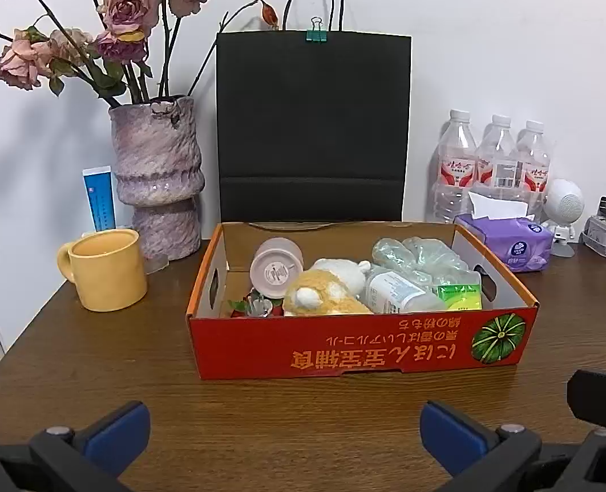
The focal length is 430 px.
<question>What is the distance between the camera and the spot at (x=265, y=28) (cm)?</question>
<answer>60.3 cm</answer>
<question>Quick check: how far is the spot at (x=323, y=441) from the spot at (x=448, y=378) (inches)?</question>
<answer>5.7 in</answer>
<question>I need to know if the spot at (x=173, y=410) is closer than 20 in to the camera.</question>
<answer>Yep</answer>
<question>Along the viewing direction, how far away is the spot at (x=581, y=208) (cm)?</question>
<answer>65.1 cm</answer>
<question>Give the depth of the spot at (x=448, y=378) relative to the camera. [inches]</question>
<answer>15.0 in</answer>
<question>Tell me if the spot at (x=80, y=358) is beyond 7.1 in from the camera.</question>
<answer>Yep</answer>
